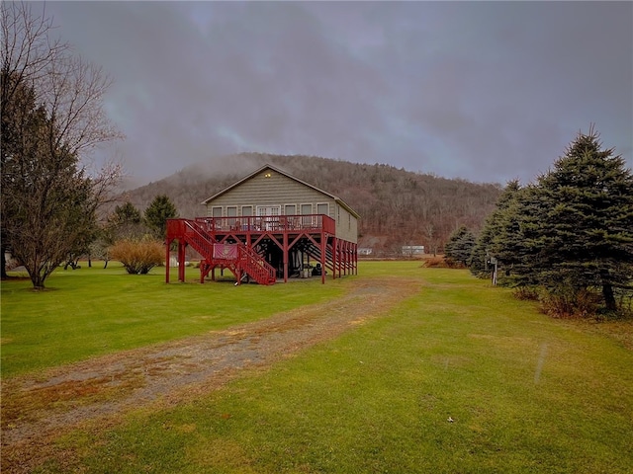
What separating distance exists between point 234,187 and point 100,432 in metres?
23.8

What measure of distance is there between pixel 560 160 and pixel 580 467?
12034 millimetres

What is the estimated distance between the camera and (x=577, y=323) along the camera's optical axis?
436 inches

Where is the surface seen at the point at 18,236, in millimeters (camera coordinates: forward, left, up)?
(18734, 15535, 26)

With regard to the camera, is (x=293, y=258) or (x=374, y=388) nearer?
(x=374, y=388)

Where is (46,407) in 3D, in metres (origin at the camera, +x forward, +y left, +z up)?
(4.88, 3.66, -2.32)

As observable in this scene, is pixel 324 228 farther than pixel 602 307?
Yes

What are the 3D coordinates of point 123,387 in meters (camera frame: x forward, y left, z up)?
(5.58, 3.00, -2.34)

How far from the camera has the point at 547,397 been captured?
17.9ft

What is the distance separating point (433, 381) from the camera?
5930 mm

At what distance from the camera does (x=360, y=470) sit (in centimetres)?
360

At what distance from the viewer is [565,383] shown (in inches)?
237

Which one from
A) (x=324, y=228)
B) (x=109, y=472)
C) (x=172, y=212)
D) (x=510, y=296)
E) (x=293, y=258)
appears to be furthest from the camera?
(x=172, y=212)

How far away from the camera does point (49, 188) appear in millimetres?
19547

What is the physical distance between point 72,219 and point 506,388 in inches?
951

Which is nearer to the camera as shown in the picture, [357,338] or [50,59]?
[357,338]

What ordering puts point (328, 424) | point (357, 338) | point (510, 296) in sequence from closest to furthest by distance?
point (328, 424) < point (357, 338) < point (510, 296)

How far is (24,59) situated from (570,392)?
2417 cm

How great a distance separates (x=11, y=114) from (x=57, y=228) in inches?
254

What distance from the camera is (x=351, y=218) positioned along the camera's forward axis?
32969 mm

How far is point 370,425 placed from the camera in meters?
4.46

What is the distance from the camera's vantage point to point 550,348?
824 cm

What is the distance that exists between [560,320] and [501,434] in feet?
30.1
